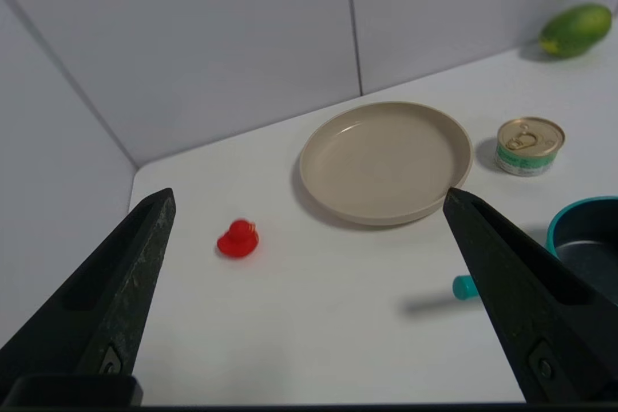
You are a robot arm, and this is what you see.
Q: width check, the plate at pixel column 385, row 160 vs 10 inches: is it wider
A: no
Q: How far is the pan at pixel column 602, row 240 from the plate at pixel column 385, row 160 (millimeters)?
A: approximately 237 millimeters
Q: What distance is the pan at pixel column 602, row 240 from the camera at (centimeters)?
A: approximately 34.9 centimeters
